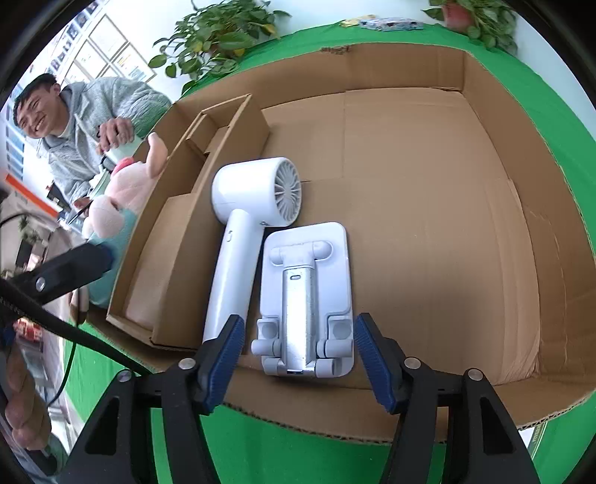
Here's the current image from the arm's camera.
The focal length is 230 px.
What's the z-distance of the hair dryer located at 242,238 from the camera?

Somewhere near 0.175 metres.

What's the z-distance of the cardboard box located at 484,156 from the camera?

Somewhere near 0.168 metres.

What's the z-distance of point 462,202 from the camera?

Somewhere near 0.159 metres.

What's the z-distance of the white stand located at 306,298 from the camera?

Somewhere near 0.159 metres.

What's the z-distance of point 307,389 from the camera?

Somewhere near 0.134 metres.

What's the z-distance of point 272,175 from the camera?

Somewhere near 0.165 metres.

